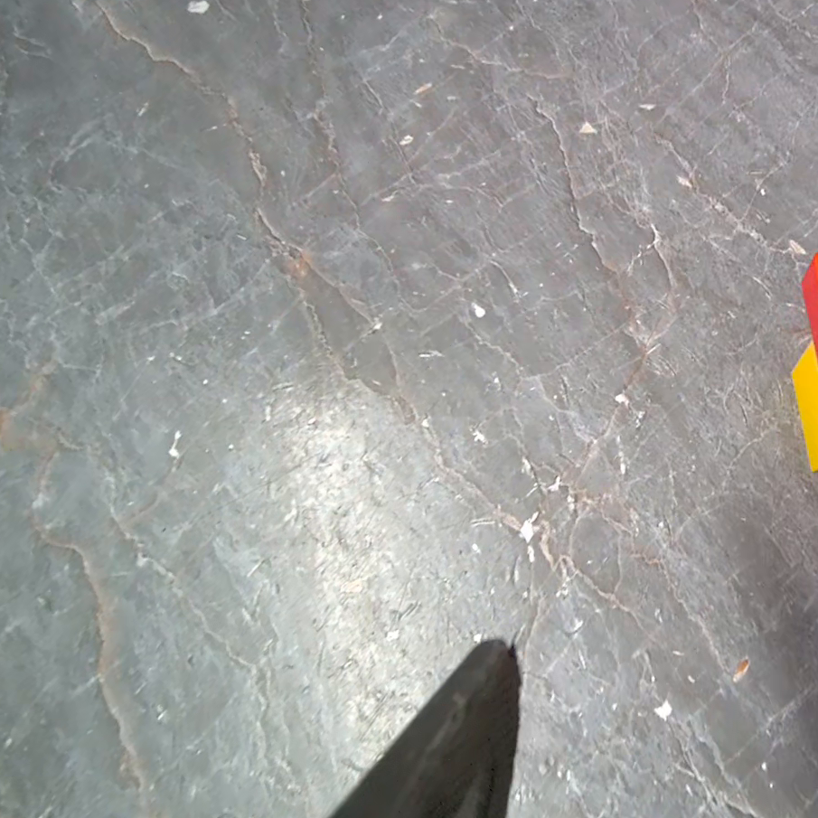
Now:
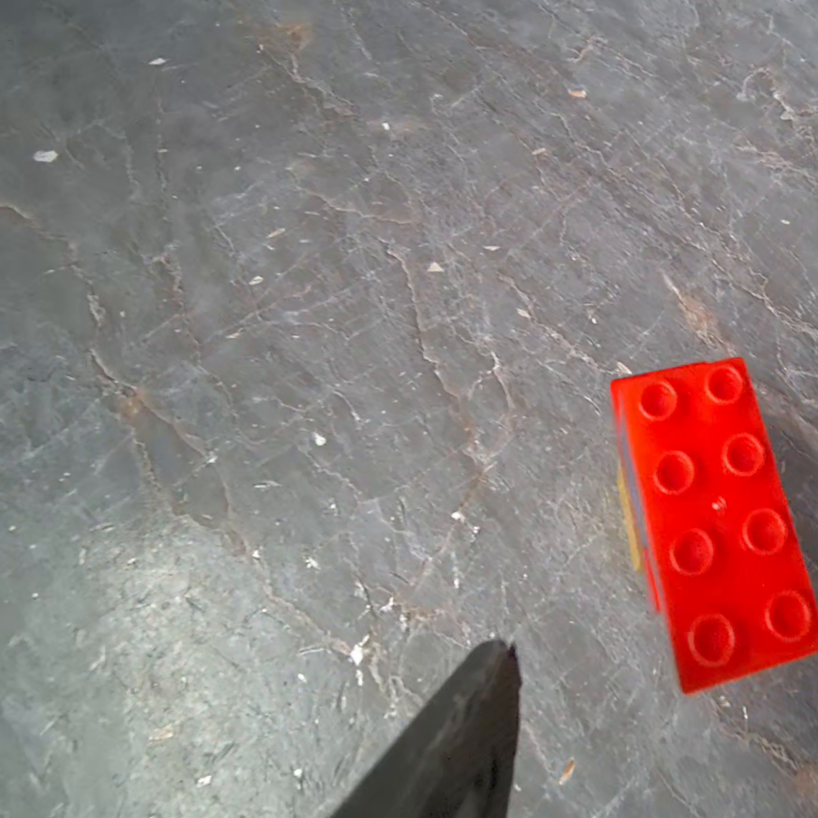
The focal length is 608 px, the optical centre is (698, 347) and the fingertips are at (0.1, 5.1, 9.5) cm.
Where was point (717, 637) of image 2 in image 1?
out of view
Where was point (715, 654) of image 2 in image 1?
out of view
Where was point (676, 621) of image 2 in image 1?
out of view
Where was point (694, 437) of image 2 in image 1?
out of view
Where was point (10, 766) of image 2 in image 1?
[225, 600]
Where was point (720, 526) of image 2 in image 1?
out of view
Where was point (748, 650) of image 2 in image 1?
out of view
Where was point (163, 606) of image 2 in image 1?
[343, 468]
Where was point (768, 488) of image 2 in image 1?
out of view
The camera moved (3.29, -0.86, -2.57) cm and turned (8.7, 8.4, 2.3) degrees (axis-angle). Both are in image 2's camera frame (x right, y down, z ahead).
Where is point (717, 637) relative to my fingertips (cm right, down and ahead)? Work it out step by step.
Match in image 1: out of view, so can't triangulate
Depth by eye ≈ 12.2 cm
Right of the camera ≈ 0.4 cm
Down from the camera ≈ 5.4 cm
Offset = (right, down, depth) − fingertips = (0.4, 5.4, 12.2) − (0.1, 5.1, 9.5) = (0.3, 0.3, 2.7) cm
Is that point where the fingertips would close? no
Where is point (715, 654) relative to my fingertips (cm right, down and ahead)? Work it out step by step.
Match in image 1: out of view, so can't triangulate
Depth by eye ≈ 12.0 cm
Right of the camera ≈ 0.3 cm
Down from the camera ≈ 5.7 cm
Offset = (right, down, depth) − fingertips = (0.3, 5.7, 12.0) − (0.1, 5.1, 9.5) = (0.2, 0.6, 2.5) cm
Is that point where the fingertips would close? no
